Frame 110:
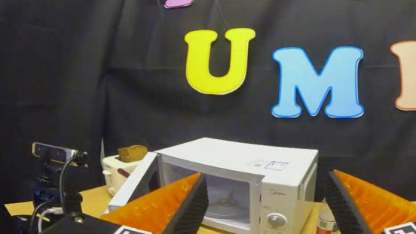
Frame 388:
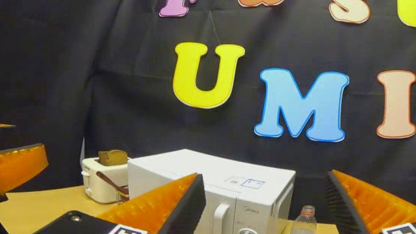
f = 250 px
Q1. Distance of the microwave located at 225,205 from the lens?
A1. 19.7 inches

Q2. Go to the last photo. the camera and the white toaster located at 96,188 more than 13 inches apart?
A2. yes

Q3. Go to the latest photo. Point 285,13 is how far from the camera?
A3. 34.8 inches

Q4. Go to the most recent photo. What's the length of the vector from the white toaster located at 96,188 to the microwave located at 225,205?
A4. 19.3 inches

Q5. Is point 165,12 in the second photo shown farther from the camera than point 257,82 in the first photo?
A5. yes

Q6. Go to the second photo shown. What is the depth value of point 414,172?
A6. 24.9 inches

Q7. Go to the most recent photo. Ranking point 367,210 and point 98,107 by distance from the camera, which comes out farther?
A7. point 98,107

